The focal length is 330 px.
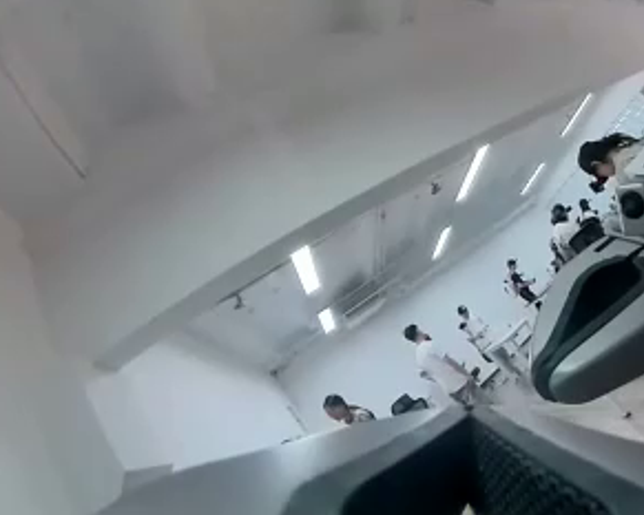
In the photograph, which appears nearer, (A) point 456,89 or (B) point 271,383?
(A) point 456,89

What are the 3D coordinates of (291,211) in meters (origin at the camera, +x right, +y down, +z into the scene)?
(-0.160, -0.234, 1.778)

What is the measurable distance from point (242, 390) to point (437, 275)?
12.201 ft

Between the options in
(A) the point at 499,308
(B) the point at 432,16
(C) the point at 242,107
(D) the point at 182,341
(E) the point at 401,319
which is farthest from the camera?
(E) the point at 401,319

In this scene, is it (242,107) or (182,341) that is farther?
(182,341)

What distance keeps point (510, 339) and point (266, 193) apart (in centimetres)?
459.5

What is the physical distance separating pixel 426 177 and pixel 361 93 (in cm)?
70.1

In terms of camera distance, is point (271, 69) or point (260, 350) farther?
point (260, 350)

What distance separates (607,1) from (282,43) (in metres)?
4.716

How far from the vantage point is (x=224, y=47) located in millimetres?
2033

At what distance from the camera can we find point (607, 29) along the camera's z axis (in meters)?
2.628

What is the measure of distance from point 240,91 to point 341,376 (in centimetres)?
493.3

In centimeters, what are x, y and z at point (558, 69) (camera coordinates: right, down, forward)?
(200.9, -180.4, 226.2)

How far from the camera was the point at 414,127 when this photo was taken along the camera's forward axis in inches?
77.43

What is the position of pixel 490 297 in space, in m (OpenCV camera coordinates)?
(2.832, 0.726, 5.238)

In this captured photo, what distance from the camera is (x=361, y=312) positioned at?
6027 millimetres

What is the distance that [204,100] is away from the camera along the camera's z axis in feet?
6.825

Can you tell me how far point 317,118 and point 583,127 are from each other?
5389 millimetres

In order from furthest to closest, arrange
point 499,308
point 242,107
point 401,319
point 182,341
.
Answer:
point 401,319, point 499,308, point 182,341, point 242,107

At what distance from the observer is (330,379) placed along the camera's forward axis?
5.926 m

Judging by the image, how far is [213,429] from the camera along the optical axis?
290.7 cm

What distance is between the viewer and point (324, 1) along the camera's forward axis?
207.7 cm

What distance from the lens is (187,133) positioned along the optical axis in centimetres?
199.4
